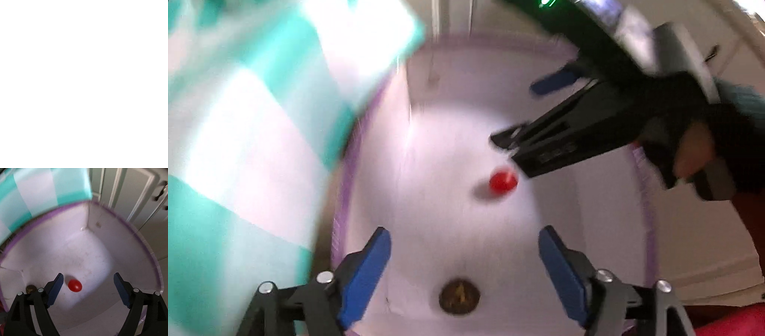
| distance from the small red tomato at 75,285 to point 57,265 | 8 cm |
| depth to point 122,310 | 12 cm |
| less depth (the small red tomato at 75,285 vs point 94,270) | the small red tomato at 75,285 |
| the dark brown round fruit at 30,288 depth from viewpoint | 19 cm |
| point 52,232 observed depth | 19 cm |
